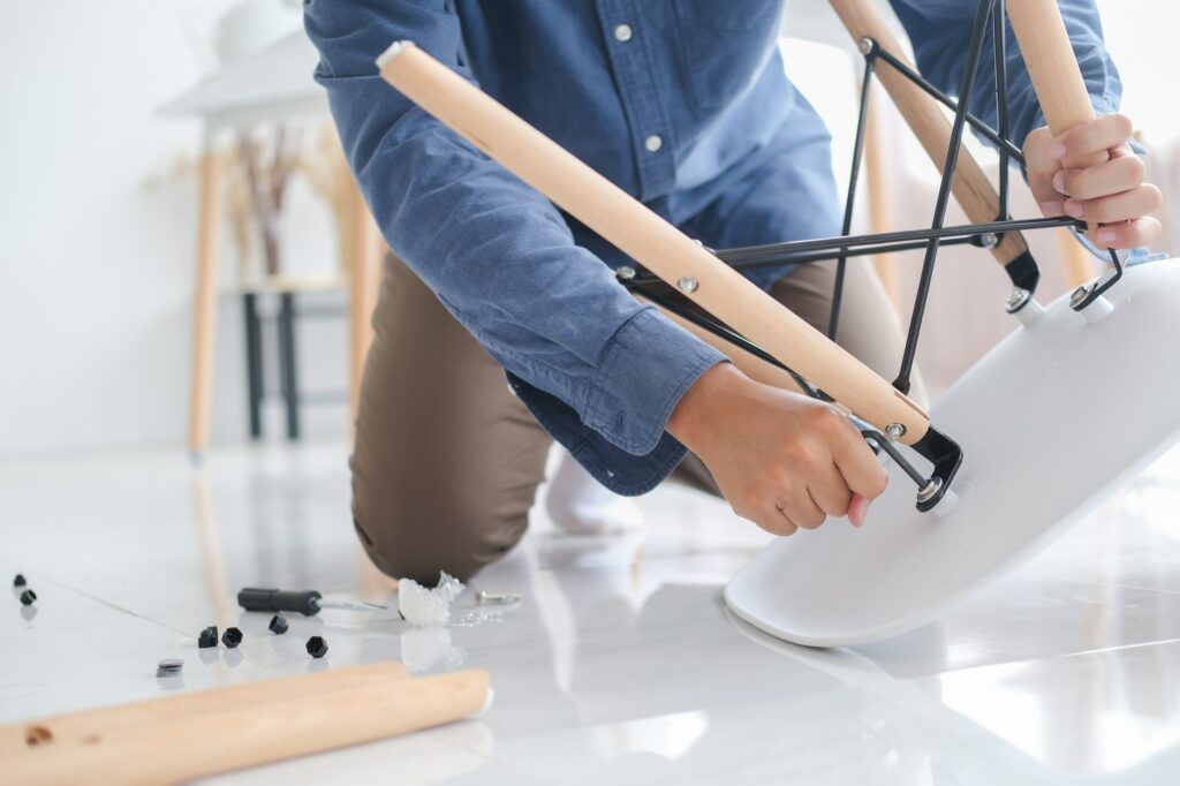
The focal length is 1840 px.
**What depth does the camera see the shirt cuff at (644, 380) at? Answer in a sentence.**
From where the picture was taken, the shirt cuff at (644, 380) is about 1.15 metres away.

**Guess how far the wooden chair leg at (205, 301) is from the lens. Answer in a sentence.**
The camera is separated from the wooden chair leg at (205, 301) by 2.92 metres.

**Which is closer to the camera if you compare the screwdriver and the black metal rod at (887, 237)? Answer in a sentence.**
Of the two, the screwdriver and the black metal rod at (887, 237), the one nearest the camera is the black metal rod.

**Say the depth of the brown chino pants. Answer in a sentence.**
By my estimate, the brown chino pants are 1.63 metres from the camera.

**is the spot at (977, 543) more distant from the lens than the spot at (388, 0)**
No

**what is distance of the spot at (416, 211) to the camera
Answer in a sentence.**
The spot at (416, 211) is at a depth of 1.26 metres.

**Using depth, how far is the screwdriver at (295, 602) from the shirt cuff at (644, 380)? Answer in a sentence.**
The distance of the screwdriver at (295, 602) from the shirt cuff at (644, 380) is about 0.40 metres.

